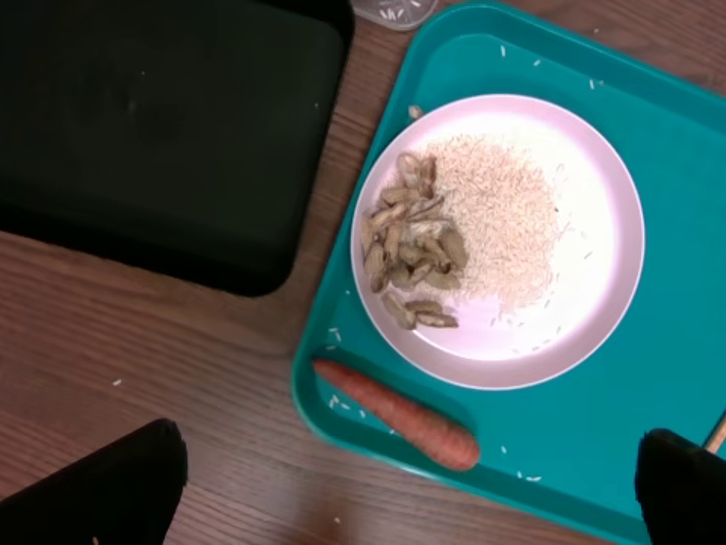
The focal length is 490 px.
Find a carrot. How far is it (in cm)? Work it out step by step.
Position in the image: (439, 438)
Endpoints: (315, 368), (477, 460)
Size in the image = sqrt((477 - 315)^2 + (460 - 368)^2) = 186 px
True size: about 12.3 cm
Depth = focal length * true size / size in the image = 490 * 12.3 / 186 = 32.4 cm
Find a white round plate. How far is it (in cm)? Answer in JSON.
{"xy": [510, 350], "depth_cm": 33.6}
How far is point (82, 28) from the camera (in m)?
0.306
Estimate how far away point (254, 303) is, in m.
0.331
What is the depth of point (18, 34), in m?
0.306
